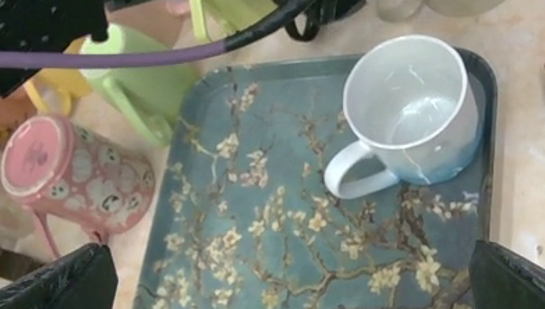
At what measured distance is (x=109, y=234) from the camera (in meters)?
0.613

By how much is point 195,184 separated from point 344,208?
0.525ft

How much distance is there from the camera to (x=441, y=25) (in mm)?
526

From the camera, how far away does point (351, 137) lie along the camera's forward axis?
520mm

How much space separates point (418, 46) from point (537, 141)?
119 mm

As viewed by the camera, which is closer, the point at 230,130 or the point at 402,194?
the point at 402,194

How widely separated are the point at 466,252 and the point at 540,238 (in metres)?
0.053

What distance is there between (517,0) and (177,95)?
0.328m

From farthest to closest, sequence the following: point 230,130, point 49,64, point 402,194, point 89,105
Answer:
point 89,105, point 230,130, point 402,194, point 49,64

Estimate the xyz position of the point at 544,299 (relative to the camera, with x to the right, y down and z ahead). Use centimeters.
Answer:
(4.7, 2.5, 10.2)

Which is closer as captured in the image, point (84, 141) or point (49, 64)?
point (49, 64)

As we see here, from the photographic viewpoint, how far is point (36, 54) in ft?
0.950

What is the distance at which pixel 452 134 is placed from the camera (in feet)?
1.309

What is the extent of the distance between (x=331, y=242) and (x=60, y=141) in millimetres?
247

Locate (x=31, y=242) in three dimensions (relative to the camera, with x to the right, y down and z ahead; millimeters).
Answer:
(-262, 97, 670)

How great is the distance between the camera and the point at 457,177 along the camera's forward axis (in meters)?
0.461

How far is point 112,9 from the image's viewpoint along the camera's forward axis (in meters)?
0.327

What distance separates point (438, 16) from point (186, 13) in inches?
11.16

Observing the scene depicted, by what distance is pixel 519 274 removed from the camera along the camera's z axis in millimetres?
114

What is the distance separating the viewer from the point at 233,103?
0.601 metres

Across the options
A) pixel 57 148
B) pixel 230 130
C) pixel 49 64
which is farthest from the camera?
pixel 230 130

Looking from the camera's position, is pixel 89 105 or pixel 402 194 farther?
pixel 89 105

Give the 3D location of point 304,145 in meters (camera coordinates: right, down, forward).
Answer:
(0.029, -0.008, 0.541)
